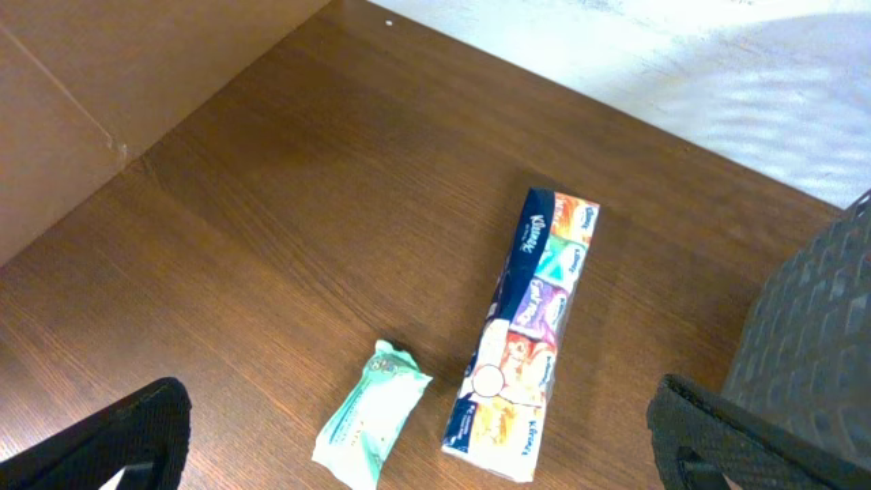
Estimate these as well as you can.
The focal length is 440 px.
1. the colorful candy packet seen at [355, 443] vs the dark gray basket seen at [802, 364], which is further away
The farther one is the colorful candy packet.
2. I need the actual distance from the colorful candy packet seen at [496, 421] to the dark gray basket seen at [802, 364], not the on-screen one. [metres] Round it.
Best guess: 0.21 m.
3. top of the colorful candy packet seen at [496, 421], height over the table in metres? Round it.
Its top is 0.06 m up.
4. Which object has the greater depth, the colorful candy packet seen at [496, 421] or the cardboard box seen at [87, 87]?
The cardboard box is further.
